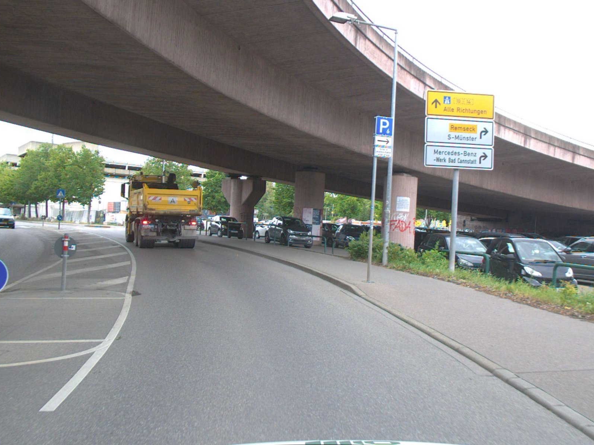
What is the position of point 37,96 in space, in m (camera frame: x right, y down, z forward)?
(-13.79, -6.38, 32.40)

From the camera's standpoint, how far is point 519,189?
42.6 metres

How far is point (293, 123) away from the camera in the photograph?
26.1m

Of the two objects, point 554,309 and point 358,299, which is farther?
point 358,299

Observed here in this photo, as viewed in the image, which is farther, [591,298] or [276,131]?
[276,131]

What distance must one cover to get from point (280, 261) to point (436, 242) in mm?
5640

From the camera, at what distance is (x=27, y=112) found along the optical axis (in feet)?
103

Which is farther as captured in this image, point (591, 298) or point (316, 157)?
point (316, 157)

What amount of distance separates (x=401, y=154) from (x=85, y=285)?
2406 centimetres

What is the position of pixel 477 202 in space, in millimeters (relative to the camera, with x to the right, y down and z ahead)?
(16791, -1754, 55035)

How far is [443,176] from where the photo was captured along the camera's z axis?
123ft

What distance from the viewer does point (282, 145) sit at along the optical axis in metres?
32.6

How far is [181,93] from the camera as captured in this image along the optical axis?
22.6 m

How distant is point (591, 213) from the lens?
52.6m

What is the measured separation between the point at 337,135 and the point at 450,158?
13.2 meters

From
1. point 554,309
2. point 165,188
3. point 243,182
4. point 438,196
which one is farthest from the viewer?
point 438,196

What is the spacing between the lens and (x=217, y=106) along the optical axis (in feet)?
79.3

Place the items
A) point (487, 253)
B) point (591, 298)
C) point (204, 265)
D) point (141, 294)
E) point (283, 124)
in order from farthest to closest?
point (283, 124), point (204, 265), point (487, 253), point (141, 294), point (591, 298)

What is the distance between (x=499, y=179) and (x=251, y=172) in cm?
1897

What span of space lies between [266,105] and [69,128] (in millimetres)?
15361

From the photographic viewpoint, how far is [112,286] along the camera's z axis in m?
12.9

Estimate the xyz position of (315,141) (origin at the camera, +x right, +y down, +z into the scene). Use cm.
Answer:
(89, -381, 2943)

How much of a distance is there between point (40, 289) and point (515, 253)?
439 inches
